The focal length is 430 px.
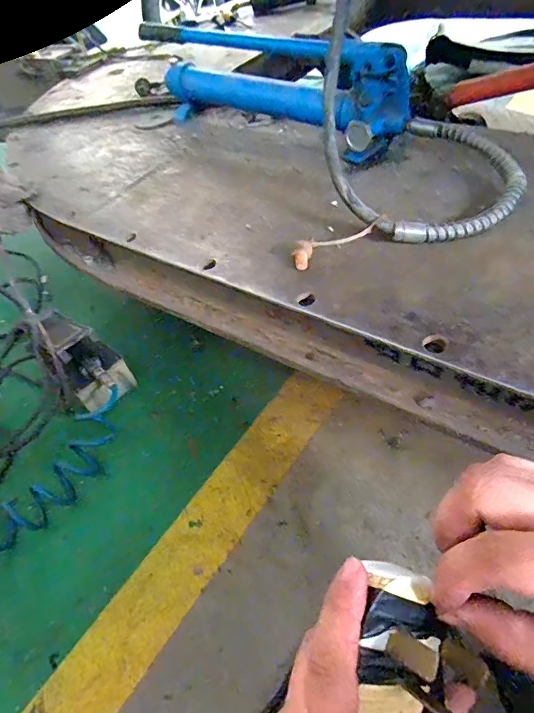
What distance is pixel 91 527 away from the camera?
0.885m

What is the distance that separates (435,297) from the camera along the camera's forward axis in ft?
1.564

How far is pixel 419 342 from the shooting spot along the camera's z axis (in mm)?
440

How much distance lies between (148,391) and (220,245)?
1.825ft

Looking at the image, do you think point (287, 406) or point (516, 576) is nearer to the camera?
point (516, 576)

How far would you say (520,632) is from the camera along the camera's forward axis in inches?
7.59

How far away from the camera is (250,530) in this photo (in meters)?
0.840

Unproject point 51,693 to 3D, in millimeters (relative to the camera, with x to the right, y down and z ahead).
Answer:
(-348, 544, 703)

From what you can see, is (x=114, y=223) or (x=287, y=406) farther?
(x=287, y=406)

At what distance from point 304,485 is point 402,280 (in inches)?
21.38

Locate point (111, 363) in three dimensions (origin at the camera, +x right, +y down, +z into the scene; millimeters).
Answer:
(-369, 17, 1033)

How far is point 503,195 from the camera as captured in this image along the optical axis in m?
0.575

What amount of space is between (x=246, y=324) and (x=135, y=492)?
525 mm

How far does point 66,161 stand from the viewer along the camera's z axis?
859 millimetres

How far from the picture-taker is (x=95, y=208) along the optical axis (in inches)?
28.25

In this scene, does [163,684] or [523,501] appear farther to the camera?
[163,684]

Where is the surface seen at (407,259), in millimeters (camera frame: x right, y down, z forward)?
(165, -114, 512)

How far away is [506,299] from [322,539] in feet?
1.846

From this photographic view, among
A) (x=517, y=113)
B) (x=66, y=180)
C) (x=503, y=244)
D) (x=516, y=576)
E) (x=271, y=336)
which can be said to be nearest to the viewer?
(x=516, y=576)

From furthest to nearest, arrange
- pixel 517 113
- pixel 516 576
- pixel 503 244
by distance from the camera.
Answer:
pixel 517 113 > pixel 503 244 > pixel 516 576

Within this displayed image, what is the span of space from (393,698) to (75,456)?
88.5 cm

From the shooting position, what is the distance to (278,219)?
622mm

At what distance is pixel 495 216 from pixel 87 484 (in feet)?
2.924
